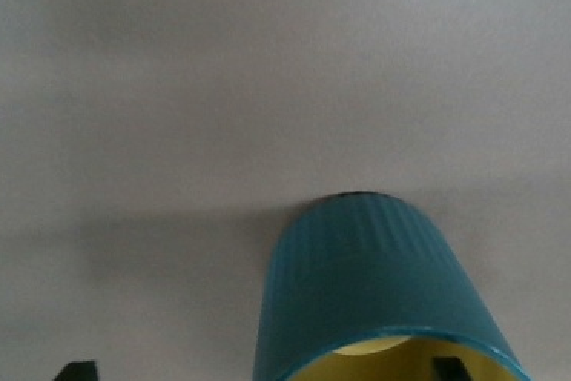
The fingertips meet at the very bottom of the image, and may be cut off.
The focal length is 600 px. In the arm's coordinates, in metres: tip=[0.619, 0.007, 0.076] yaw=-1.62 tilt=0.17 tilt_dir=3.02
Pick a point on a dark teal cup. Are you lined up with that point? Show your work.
Dark teal cup: pixel (370, 278)
Spot straight below the gripper: (265, 372)
Offset right in the picture ≈ 0.029 m
Offset up in the picture ≈ 0.021 m
Picture right, in the arm's axes = (cos(yaw), sin(yaw)) = (cos(-1.62), sin(-1.62)) = (-0.049, -0.999)
Picture up, in the arm's axes = (-sin(yaw), cos(yaw)) = (0.999, -0.049)
Move = offset right * picture right + offset up * picture up = 0.029 * (-0.049, -0.999) + 0.021 * (0.999, -0.049) = (0.020, -0.030) m
Target = tip + move = (0.619, 0.007) + (0.020, -0.030) = (0.639, -0.023) m
Length of the move = sqrt(0.020^2 + (-0.030)^2) = 0.036 m
Lined up (within 0.02 m)? 0.036 >= 0.02, so no
